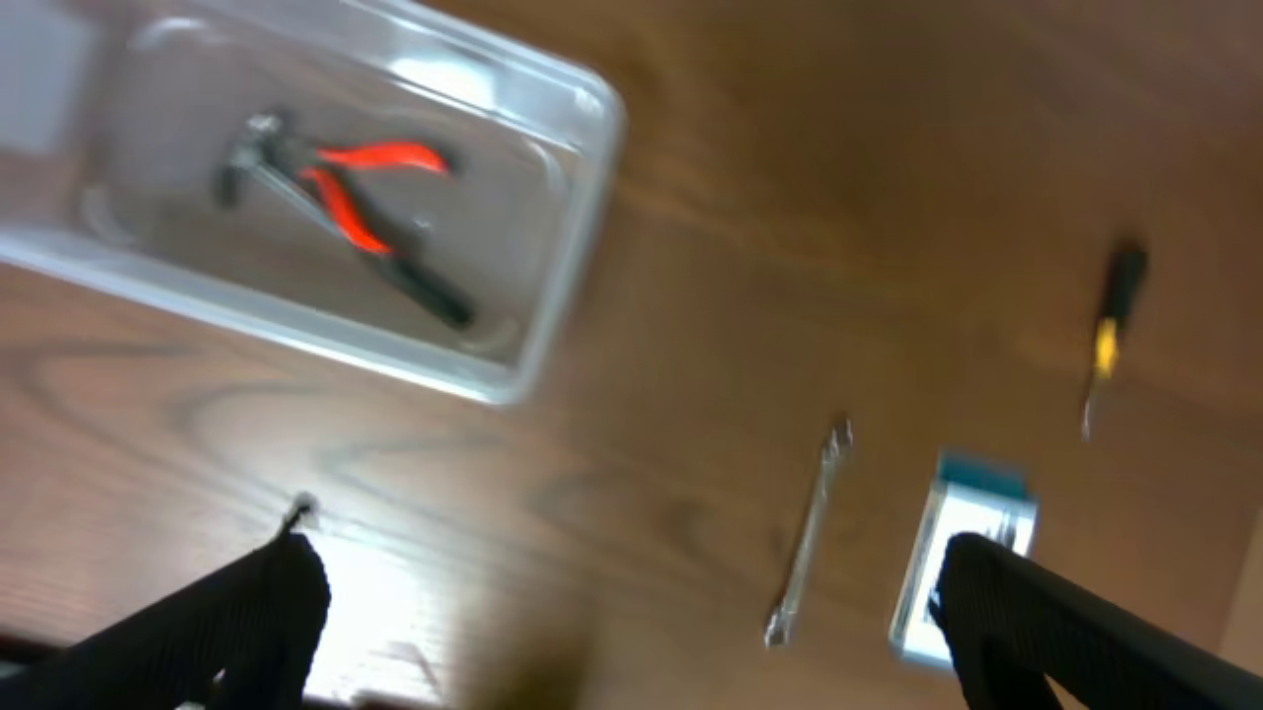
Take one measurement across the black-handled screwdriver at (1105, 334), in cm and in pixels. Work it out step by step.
True size ≈ 13.1 cm
Edges: (1083, 404), (1136, 243)
Apparent size = √((1136 - 1083)² + (404 - 243)²) = 169 px
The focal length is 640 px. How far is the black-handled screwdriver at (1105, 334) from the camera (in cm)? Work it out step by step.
Distance = focal length · true size / apparent size = 640 · 13.1 / 169 = 49.6 cm
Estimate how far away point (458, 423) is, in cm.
42.9
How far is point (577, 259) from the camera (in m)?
0.438
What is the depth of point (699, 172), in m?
0.449
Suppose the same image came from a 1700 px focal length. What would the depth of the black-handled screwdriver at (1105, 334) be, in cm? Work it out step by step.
Distance = focal length · true size / apparent size = 1700 · 13.1 / 169 = 131.8 cm
